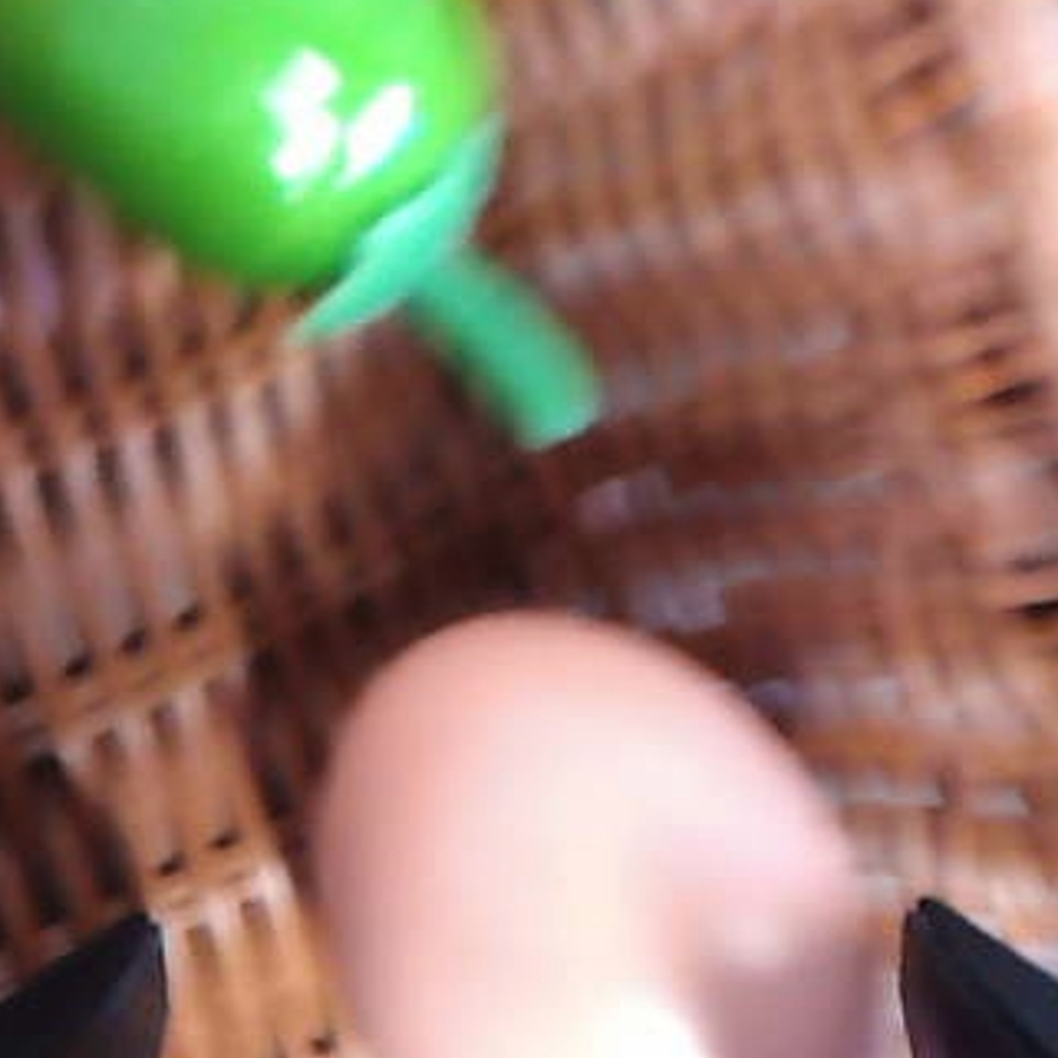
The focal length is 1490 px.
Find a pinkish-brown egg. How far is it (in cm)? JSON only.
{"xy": [614, 973], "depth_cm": 11.5}
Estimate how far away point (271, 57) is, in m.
0.102
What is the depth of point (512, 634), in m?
0.128
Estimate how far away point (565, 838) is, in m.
0.118
